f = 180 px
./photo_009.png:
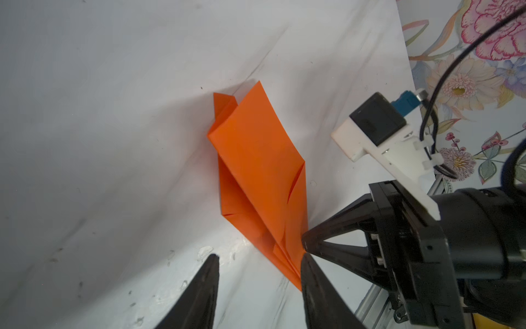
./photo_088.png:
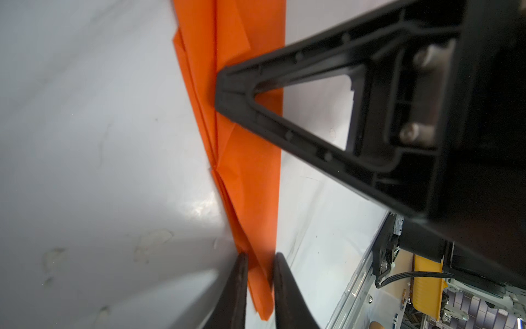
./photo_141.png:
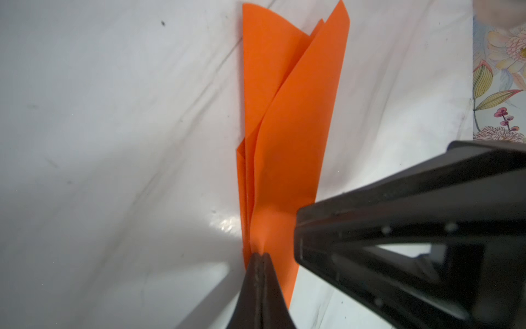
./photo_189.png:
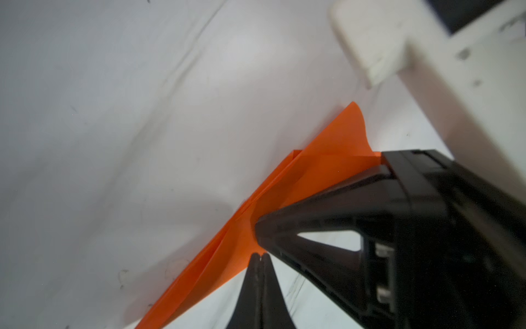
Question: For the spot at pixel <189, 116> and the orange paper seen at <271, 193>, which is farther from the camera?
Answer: orange paper seen at <271, 193>

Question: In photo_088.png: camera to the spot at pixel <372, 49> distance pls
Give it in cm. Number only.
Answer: 6.2

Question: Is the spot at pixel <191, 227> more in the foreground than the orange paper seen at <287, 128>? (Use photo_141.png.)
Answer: yep

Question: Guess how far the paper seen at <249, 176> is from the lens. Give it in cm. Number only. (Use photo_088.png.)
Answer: 9.2

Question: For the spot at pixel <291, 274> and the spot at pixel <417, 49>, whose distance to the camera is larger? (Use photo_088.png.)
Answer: spot at pixel <291, 274>

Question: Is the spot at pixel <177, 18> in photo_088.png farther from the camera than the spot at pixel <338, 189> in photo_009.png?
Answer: nope

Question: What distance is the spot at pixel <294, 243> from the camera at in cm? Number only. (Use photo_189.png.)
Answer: 11.1

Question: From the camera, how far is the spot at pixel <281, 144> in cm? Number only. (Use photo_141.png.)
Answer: 9.8

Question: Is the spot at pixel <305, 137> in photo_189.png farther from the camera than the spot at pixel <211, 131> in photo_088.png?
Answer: yep

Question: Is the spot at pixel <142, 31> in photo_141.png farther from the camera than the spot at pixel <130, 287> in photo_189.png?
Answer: nope

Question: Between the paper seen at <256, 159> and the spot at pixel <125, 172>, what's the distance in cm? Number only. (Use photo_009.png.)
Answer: 9.6

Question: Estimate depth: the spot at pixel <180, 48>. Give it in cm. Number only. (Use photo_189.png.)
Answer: 9.2

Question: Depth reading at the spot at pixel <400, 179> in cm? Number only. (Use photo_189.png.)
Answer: 7.6

